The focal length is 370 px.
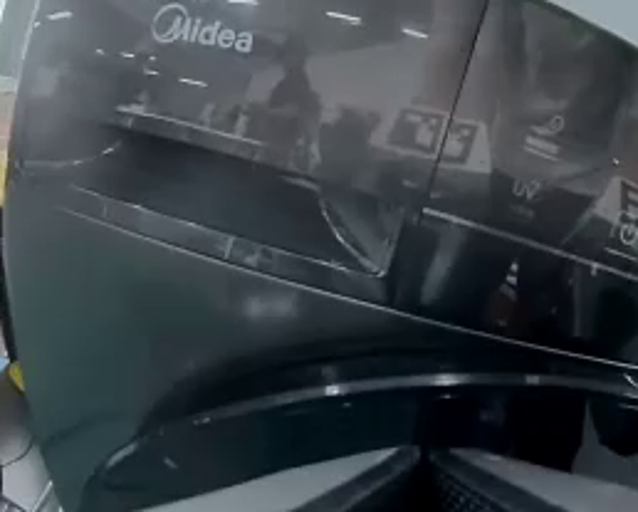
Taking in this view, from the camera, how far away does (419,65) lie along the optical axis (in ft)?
0.381

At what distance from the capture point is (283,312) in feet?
0.499

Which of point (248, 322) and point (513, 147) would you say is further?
point (248, 322)

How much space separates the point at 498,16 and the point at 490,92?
2.8cm

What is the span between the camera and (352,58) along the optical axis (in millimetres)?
120

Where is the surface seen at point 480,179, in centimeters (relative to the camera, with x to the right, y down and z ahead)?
(5.6, -2.8, 12.2)

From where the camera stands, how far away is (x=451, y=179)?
124 millimetres

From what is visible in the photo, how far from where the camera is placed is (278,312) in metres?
0.153

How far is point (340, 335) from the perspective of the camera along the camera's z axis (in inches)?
5.94

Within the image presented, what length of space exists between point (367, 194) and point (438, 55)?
0.054 metres

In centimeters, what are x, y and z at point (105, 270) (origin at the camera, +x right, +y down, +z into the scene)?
(-9.6, 0.6, 16.5)

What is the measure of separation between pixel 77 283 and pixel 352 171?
0.139 m

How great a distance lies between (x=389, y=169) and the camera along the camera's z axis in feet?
0.419

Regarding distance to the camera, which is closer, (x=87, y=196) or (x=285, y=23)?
(x=285, y=23)

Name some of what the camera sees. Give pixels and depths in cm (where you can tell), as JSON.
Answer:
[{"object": "glossy control panel", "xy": [609, 201], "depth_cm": 11.3}, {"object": "door", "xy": [364, 389]}]

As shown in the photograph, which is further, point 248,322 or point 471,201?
point 248,322

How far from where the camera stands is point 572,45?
0.337 ft

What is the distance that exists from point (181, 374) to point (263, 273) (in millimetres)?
69
